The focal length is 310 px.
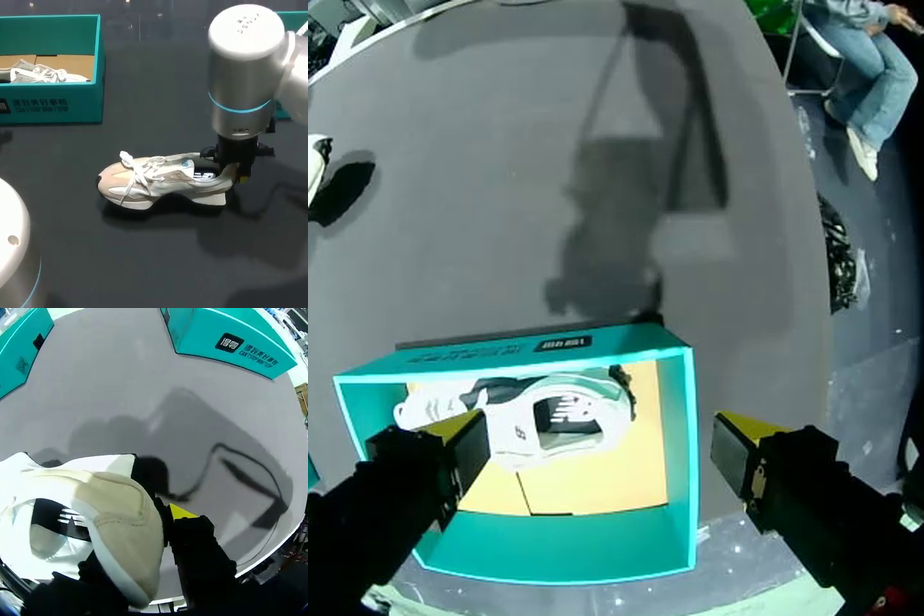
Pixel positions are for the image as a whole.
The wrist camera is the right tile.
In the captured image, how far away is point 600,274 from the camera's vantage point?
37.5cm

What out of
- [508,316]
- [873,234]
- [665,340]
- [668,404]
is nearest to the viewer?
[665,340]

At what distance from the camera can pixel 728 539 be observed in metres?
1.303

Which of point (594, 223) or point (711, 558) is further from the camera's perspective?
point (711, 558)

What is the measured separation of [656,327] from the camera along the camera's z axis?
341 mm

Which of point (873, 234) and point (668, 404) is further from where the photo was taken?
point (873, 234)

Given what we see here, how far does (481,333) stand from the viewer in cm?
37.3

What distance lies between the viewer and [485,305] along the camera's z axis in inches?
14.55

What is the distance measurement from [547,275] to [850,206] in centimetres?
159.4

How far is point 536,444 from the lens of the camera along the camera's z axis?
0.888 ft

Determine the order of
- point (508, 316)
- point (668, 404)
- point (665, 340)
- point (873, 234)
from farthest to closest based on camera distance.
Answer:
point (873, 234) > point (508, 316) > point (668, 404) > point (665, 340)

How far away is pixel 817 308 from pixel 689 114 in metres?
0.337

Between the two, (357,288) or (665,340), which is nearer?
(665,340)

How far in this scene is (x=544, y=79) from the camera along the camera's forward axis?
1.123 feet

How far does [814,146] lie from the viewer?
1.153m

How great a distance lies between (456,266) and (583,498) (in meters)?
0.372

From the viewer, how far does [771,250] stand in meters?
0.386

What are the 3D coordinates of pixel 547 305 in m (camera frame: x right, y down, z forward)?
(-0.083, -0.003, 0.375)

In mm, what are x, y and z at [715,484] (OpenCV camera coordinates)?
(153, 272, 409)

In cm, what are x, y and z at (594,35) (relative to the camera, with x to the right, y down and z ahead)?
(-3.2, -41.1, 33.8)

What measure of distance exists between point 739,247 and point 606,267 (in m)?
0.176

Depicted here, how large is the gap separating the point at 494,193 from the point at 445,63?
27.2 cm

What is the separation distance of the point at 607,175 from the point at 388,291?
34.4 cm
